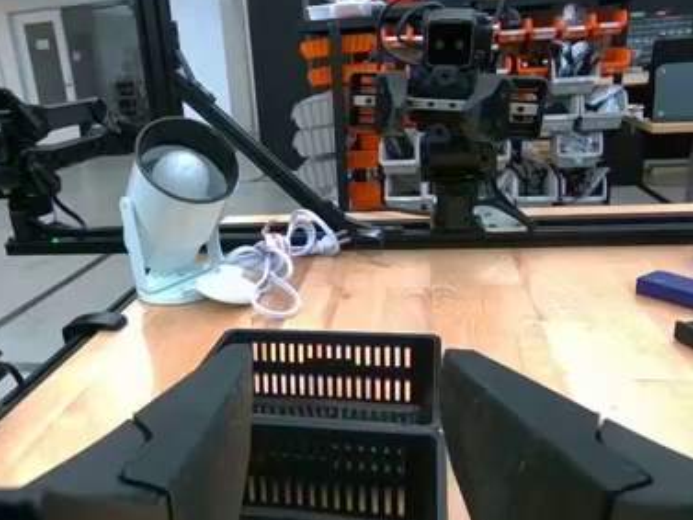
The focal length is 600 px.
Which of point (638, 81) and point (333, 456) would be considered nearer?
point (333, 456)

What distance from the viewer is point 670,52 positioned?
221.2cm

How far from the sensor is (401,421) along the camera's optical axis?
0.395 metres

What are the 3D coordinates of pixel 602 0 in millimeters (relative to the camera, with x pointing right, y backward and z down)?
(924, -2262, -945)

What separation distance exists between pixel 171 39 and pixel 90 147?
177 mm

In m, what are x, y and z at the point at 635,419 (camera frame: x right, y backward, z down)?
(0.185, -0.401, 0.103)

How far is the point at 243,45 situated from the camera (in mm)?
4935

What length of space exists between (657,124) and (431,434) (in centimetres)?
229.3

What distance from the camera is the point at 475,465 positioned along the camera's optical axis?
0.298ft

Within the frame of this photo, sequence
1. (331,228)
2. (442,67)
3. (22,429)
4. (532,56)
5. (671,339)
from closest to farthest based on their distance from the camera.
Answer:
(22,429) < (671,339) < (442,67) < (331,228) < (532,56)

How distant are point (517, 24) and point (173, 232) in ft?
6.730

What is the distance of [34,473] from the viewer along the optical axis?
359 mm

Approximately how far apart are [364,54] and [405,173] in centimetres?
55.1

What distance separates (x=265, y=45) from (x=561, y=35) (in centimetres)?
299.3

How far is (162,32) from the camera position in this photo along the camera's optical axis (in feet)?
2.259

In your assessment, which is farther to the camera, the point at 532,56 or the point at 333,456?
the point at 532,56

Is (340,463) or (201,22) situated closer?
(340,463)

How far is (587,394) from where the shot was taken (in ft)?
1.422

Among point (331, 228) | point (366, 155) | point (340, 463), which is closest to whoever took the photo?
point (340, 463)

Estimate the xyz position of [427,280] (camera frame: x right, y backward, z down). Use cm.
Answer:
(8.5, -65.4, 2.2)

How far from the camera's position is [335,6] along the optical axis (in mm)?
2591

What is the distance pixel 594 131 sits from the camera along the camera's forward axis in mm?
2267

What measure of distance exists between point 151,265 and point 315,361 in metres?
0.285
